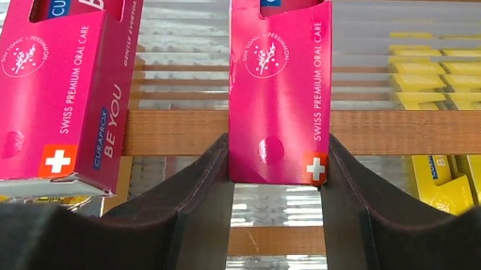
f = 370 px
(1) Relative to my fingertips, how far to the side is the magenta carton at (56,101) (centimeters)?
Solution: left 7.2
(2) Need depth of the magenta carton at (56,101) from the camera. (in centimeters) Just the number.
Solution: 12.0
